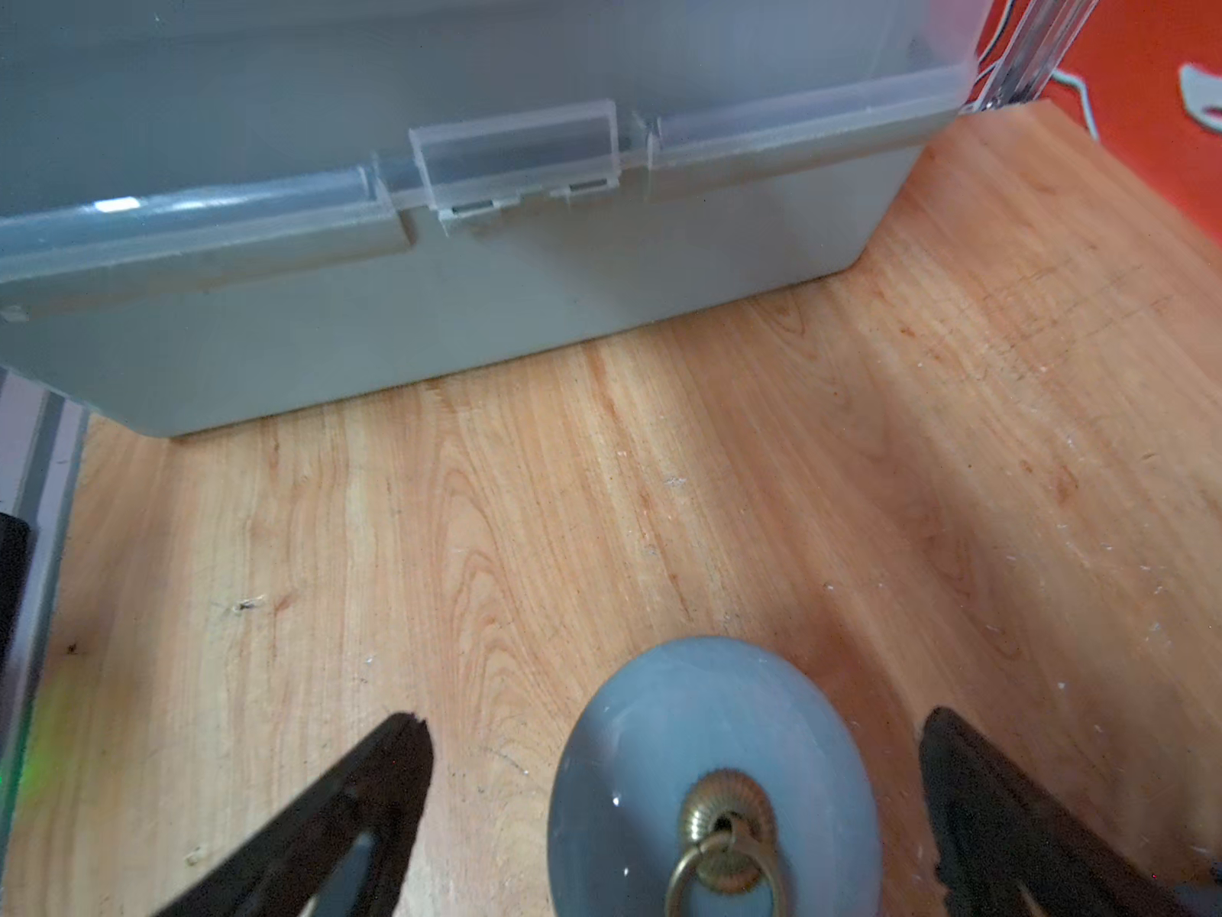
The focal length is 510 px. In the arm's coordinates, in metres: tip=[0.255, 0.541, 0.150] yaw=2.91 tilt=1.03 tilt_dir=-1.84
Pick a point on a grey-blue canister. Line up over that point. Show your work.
Grey-blue canister: pixel (714, 779)
Going straight down, the gripper lands at: (665, 750)
Error right in the picture ≈ 0.010 m
Error up in the picture ≈ -0.005 m
Picture right, in the arm's axes = (cos(yaw), sin(yaw)) = (cos(2.91), sin(2.91)) = (-0.973, 0.230)
Picture up, in the arm's axes = (-sin(yaw), cos(yaw)) = (-0.230, -0.973)
Move = error right × picture right + error up × picture up = 0.010 × (-0.973, 0.230) + (-0.005) × (-0.230, -0.973) = (-0.009, 0.007) m
Target = tip + move = (0.255, 0.541) + (-0.009, 0.007) = (0.246, 0.548) m
Distance to move = √((-0.009)² + 0.007²) = 0.011 m
Lined up to begin with (within 0.02 m)? 0.011 < 0.02, so yes
